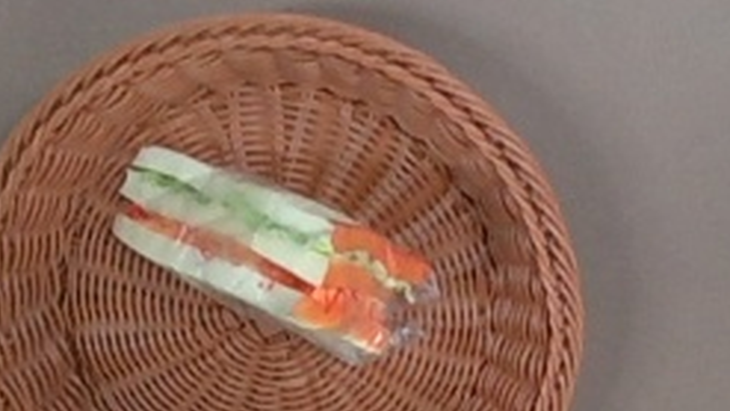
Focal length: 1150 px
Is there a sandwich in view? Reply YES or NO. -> YES
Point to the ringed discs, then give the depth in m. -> I'd need a view that shows the ringed discs, and this one doesn't.
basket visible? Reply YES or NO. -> YES
